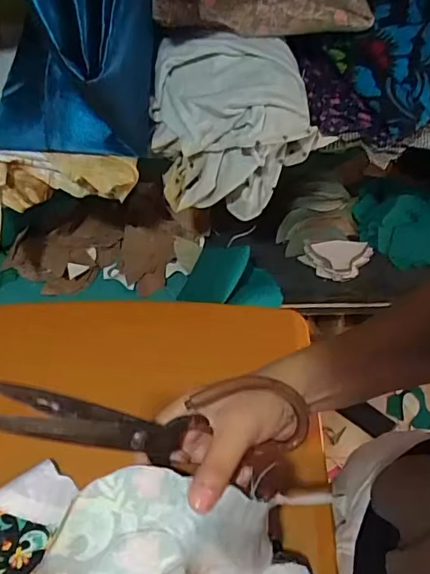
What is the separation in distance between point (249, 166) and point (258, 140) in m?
0.046

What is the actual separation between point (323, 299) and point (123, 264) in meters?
0.335

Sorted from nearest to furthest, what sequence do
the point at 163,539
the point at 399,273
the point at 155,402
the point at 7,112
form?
the point at 163,539 → the point at 7,112 → the point at 155,402 → the point at 399,273

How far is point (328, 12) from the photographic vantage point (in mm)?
563

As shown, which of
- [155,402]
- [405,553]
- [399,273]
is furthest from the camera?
[399,273]

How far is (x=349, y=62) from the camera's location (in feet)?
1.913

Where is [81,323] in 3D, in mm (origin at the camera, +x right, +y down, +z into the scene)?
(-169, 47, 633)

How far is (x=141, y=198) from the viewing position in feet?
2.783

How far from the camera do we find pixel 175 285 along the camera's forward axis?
0.817 meters

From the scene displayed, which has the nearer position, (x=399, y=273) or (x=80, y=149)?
(x=80, y=149)

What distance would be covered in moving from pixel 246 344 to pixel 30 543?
0.328 metres

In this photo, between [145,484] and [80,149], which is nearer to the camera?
[145,484]

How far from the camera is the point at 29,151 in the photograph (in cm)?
58.0

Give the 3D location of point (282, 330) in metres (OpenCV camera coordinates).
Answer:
(0.089, 0.058, 0.652)

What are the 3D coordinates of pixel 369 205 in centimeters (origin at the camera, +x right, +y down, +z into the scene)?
(25.8, -13.7, 82.8)

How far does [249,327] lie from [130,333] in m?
0.154

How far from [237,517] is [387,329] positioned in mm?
177

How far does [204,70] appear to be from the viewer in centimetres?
56.1

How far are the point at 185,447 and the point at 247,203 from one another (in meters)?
0.370

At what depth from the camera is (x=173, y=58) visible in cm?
57.0

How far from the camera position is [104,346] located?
0.627 meters

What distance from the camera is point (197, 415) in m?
0.306

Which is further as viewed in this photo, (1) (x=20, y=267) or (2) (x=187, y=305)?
(1) (x=20, y=267)
